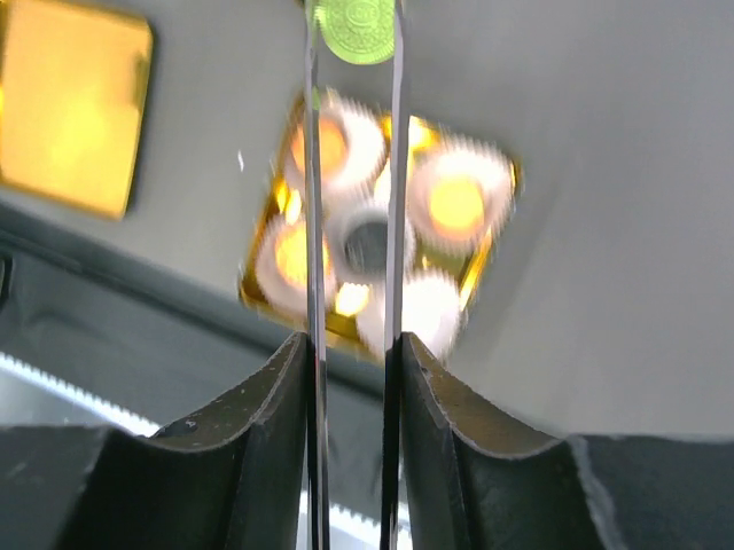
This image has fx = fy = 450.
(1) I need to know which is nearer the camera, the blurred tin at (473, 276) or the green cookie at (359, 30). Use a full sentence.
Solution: Comparing the blurred tin at (473, 276) and the green cookie at (359, 30), the smaller distance from the camera belongs to the green cookie.
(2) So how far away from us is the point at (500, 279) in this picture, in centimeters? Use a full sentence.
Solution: In camera coordinates, the point at (500, 279) has a depth of 35.8 centimeters.
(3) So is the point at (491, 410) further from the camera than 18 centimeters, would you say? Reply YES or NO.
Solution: NO
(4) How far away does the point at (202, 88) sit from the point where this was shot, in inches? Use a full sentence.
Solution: Looking through the camera, the point at (202, 88) is about 14.9 inches away.
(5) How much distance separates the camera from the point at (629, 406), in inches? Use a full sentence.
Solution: The distance between the lens and the point at (629, 406) is 13.9 inches.
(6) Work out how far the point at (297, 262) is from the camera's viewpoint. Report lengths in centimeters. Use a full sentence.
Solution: In camera coordinates, the point at (297, 262) has a depth of 37.0 centimeters.
